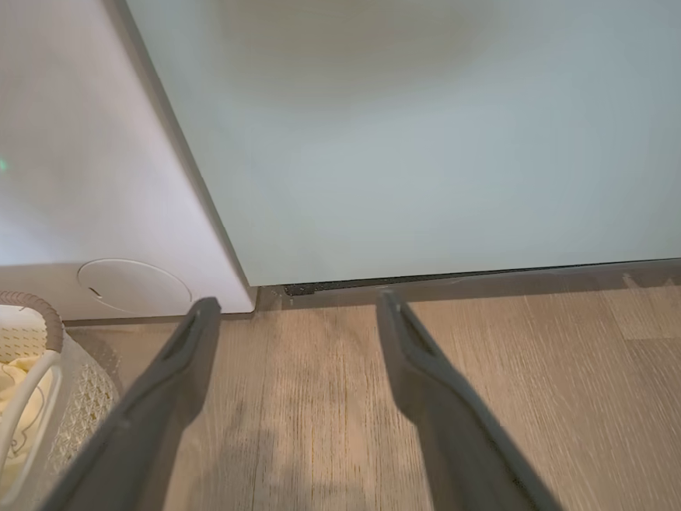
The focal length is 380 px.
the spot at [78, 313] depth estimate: 39 cm
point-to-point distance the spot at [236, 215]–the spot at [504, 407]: 31 cm
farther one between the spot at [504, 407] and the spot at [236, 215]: The spot at [504, 407]
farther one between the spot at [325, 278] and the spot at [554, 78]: The spot at [325, 278]
